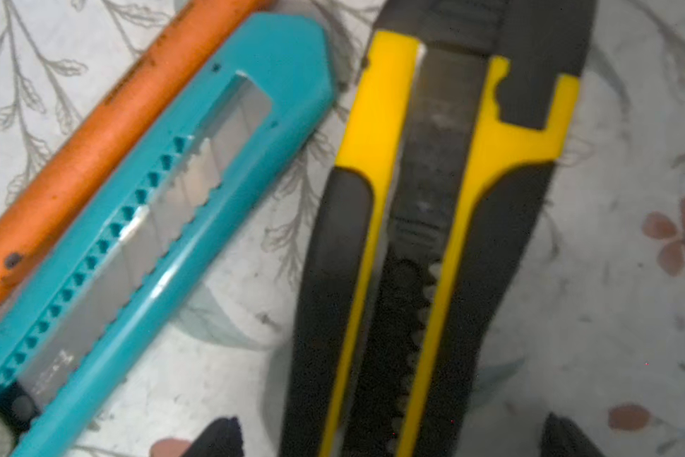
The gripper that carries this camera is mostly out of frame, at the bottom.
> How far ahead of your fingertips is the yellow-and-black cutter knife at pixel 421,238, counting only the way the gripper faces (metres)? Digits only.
0.007
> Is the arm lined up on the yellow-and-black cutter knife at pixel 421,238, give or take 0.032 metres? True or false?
false
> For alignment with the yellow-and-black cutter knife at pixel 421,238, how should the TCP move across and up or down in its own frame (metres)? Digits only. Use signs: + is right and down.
0.006, -0.042
